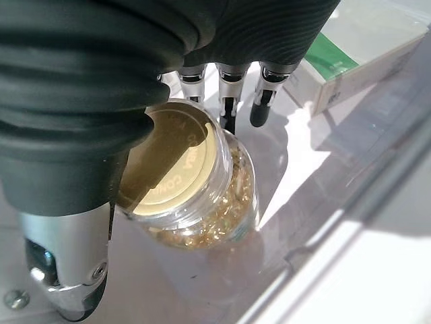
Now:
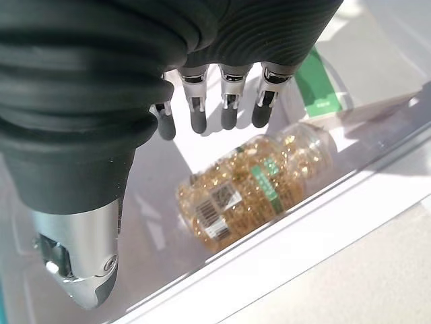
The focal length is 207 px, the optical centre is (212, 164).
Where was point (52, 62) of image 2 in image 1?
on the gripper
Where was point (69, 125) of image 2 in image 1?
on the gripper
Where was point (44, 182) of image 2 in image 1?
on the gripper
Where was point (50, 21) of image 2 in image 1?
on the gripper
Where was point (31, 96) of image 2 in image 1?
on the gripper
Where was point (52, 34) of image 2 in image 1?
on the gripper
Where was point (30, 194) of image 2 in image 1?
on the gripper
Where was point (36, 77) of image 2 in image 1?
on the gripper
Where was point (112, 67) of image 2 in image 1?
on the gripper
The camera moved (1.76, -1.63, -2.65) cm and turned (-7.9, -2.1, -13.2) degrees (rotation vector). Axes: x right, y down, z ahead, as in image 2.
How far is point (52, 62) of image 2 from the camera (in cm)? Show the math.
Match in image 1: it moves with the camera, so can't triangulate
Depth ≈ 3.8 cm
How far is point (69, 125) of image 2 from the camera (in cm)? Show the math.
Match in image 1: it moves with the camera, so can't triangulate
Depth ≈ 4.6 cm
